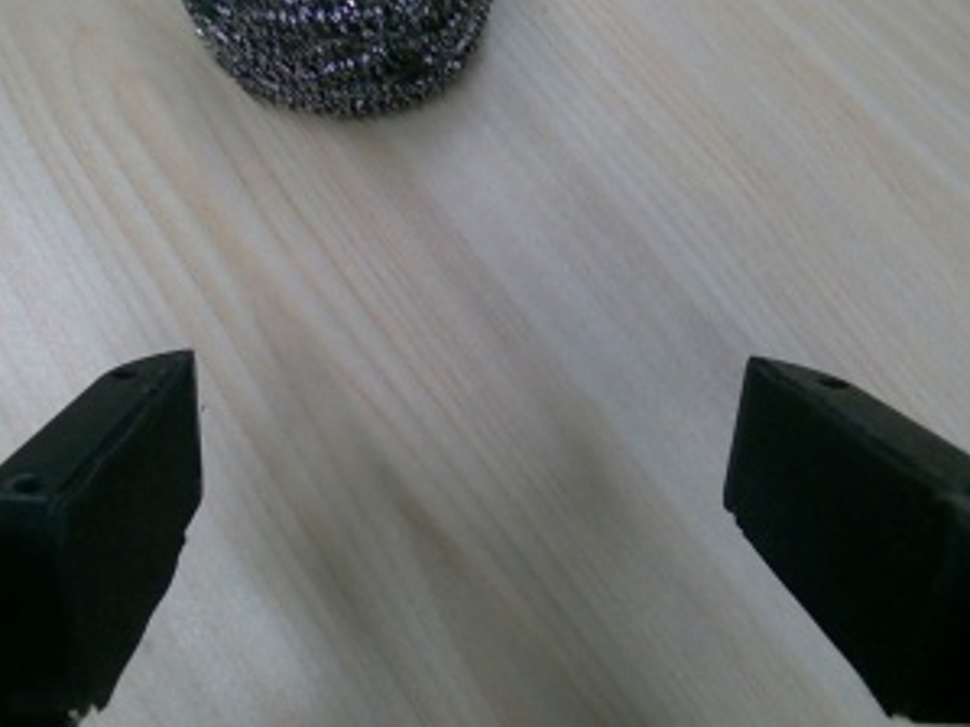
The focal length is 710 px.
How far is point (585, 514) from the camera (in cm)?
12.9
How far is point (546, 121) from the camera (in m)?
0.142
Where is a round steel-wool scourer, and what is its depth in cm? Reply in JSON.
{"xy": [342, 27], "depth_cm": 11.2}
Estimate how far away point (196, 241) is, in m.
0.138
